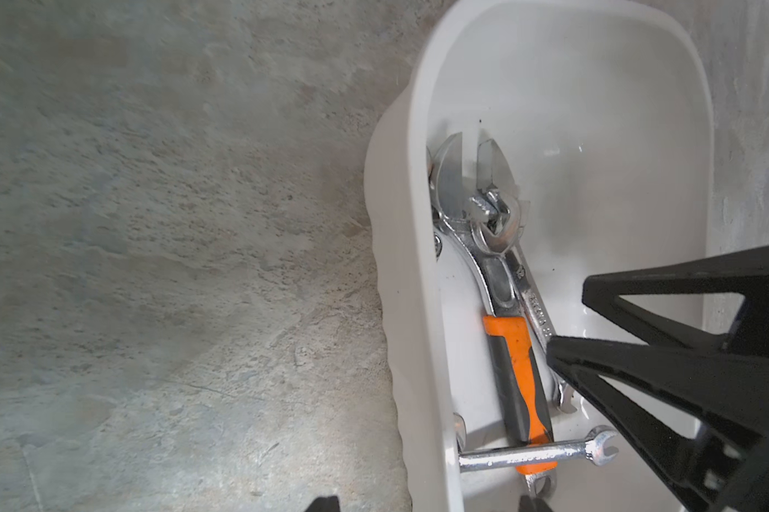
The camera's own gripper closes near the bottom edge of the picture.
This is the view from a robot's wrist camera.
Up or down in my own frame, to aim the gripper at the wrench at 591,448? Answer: In gripper coordinates, the vertical direction toward the wrench at 591,448 is down.
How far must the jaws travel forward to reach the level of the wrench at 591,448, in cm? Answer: That'd be 9.1cm.
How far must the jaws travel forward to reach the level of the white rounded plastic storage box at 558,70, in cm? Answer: That'd be 12.2cm.
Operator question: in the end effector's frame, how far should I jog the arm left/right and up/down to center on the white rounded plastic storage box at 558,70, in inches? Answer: It's 2.1in to the right and 3.8in up in the gripper's frame.
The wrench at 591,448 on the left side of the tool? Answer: nope
